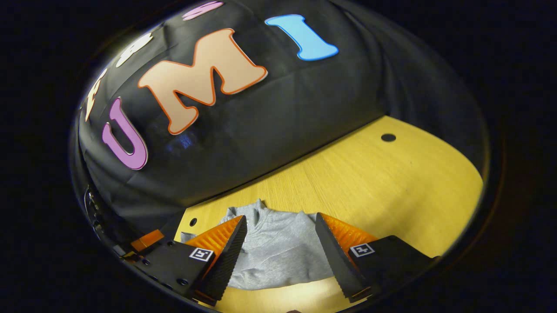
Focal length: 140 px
1. Give me the range from the camera to the surface at [386, 220].
[a] 195 mm
[b] 135 mm
[c] 64 mm
[d] 93 mm
a
2. Which one's further back, the surface at [354, 220] or the surface at [233, 193]?
[a] the surface at [233, 193]
[b] the surface at [354, 220]
a
3. Any idea how far the surface at [169, 166] is from the surface at [371, 183]?
[a] 2518 mm
[b] 648 mm
[c] 1277 mm
b
4. how far away is the surface at [371, 183] from the camera in this shot
[a] 484 mm
[b] 290 mm
b
5. Can you measure the surface at [386, 220] to the surface at [233, 193]?
[a] 532 mm
[b] 71 mm
[c] 272 mm
[d] 139 mm
a
6. Where along the depth axis is the surface at [262, 65], counting from the camera?
[a] 325 mm
[b] 222 mm
[c] 699 mm
[d] 477 mm
a
7. Of the surface at [374, 242] and the surface at [169, 166], which sits deeper in the scene?
[a] the surface at [374, 242]
[b] the surface at [169, 166]
b
